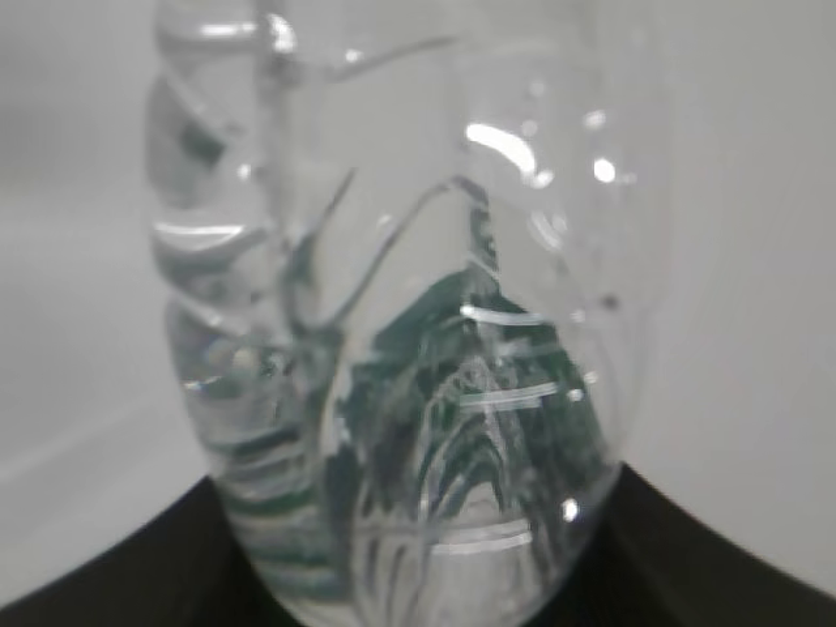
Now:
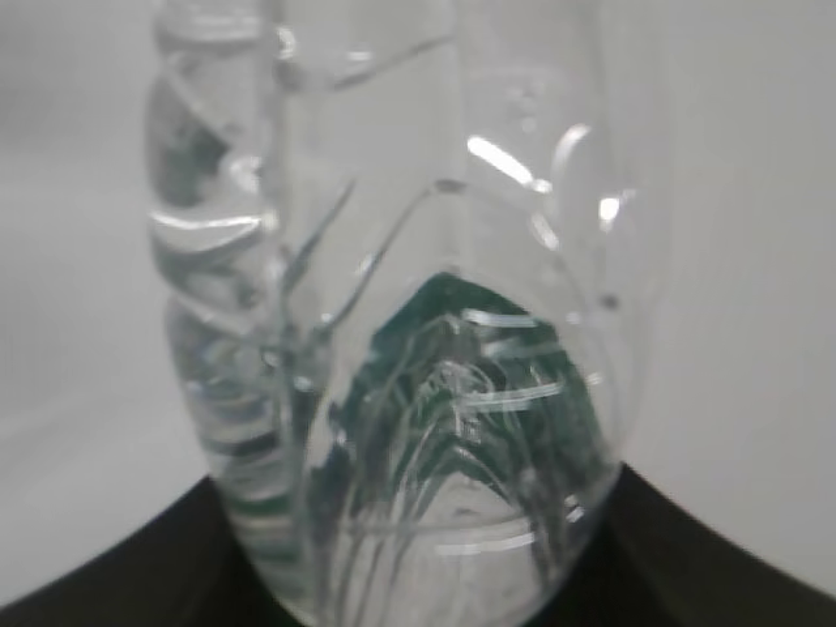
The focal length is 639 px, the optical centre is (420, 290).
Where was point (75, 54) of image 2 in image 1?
[84, 78]
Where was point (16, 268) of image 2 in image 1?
[44, 292]
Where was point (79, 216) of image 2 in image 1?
[101, 237]
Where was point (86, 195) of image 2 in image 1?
[107, 215]
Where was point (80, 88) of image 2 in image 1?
[92, 111]
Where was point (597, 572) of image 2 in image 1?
on the gripper
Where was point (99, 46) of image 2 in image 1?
[107, 68]
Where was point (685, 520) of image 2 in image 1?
on the gripper
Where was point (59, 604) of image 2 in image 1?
on the gripper
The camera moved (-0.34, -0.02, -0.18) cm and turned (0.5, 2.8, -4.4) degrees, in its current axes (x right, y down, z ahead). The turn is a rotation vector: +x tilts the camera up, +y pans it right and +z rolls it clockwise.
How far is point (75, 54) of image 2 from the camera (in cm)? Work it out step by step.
In image 1: (84, 78)
Lens distortion: small
Corrected for the turn = (84, 78) rotated by (-0.5, -2.8, 4.4) degrees = (62, 52)
Disparity in x = 62 - 75 = -13 px
Pixels from centre = 62 - 420 = -358 px
Depth = (focal length * move right - pixels from centre * move ahead) / disparity = (639 * (-0.34) - (-358) * (-0.18)) / (-13) = (-217.26 - 64.44) / (-13) = -281.7 / (-13) = 21.7 cm
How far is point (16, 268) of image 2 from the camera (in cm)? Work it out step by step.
In image 1: (44, 292)
Lens distortion: small
Corrected for the turn = (44, 292) rotated by (-0.5, -2.8, 4.4) degrees = (2, 267)
Disparity in x = 2 - 16 = -14 px
Pixels from centre = 2 - 420 = -418 px
Depth = (focal length * move right - pixels from centre * move ahead) / disparity = (639 * (-0.34) - (-418) * (-0.18)) / (-14) = (-217.26 - 75.24) / (-14) = -292.5 / (-14) = 20.9 cm
